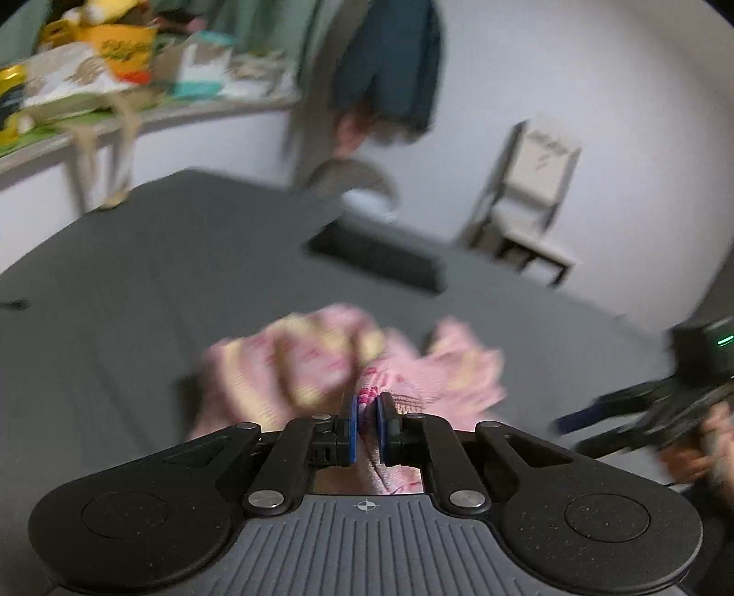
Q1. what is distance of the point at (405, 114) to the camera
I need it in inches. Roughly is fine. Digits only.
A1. 49

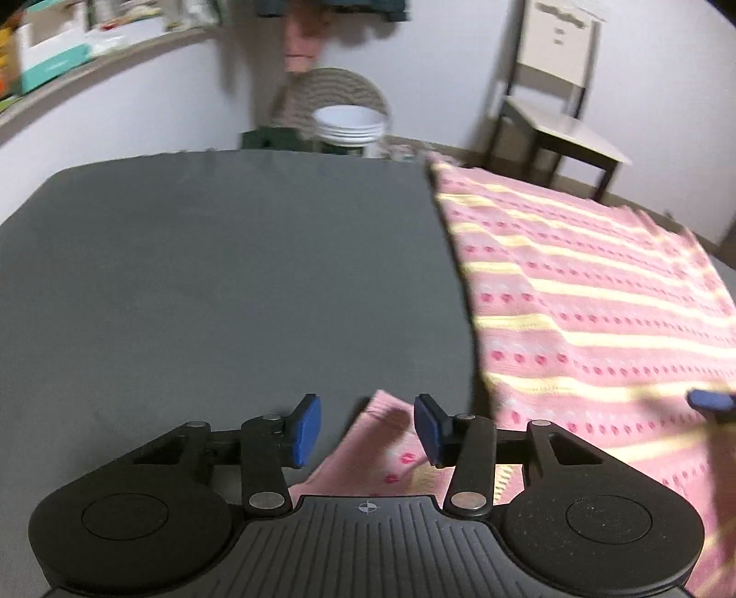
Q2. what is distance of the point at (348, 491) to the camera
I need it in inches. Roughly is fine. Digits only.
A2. 6

